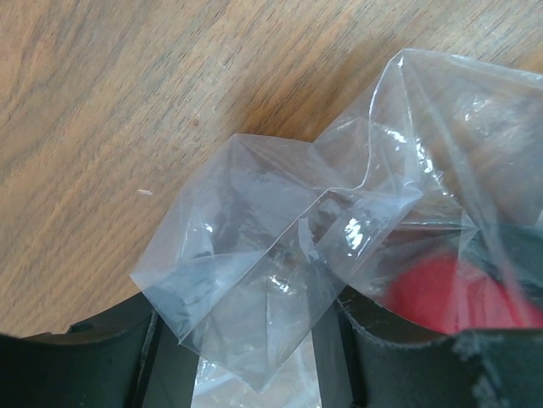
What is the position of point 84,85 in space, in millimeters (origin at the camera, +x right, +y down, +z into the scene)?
(-73, -46, 124)

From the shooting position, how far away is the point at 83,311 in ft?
0.58

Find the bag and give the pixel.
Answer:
[263,280]

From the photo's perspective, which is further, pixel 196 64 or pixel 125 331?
pixel 196 64

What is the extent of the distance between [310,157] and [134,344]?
0.09 metres

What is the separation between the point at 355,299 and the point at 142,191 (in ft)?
0.33

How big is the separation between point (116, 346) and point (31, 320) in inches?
6.80

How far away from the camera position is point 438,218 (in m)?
0.13

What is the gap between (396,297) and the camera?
0.13 metres

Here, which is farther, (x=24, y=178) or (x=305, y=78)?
(x=24, y=178)

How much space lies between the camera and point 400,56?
110 millimetres

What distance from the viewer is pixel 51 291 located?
174 mm

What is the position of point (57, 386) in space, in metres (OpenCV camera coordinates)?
(-0.032, 0.026, 0.047)

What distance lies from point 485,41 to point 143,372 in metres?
0.14

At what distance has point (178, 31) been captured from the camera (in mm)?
113

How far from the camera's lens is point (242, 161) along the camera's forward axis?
0.425 feet

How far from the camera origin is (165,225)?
146mm
